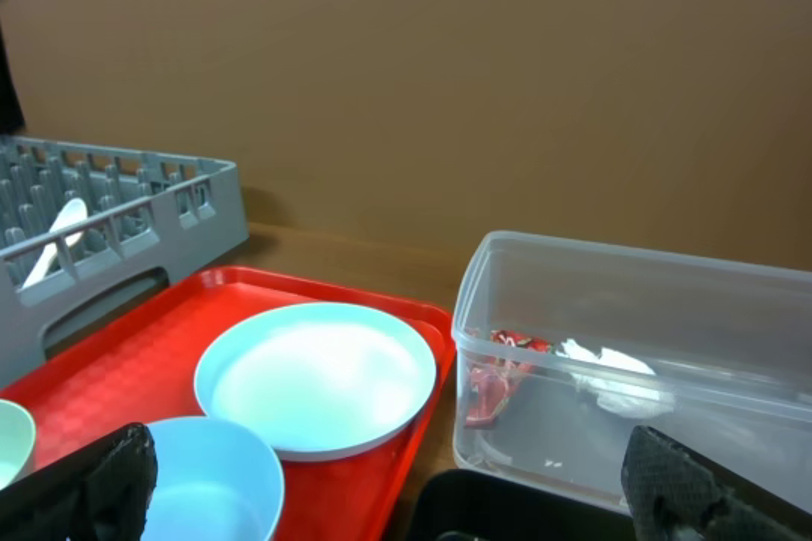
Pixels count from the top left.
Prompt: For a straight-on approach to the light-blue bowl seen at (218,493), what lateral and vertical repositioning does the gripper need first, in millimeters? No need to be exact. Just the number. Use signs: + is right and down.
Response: (-101, +168)

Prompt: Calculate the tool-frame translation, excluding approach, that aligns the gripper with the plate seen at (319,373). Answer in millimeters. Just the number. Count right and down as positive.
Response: (-59, +172)

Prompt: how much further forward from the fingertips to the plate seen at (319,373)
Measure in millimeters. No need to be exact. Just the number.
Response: 256

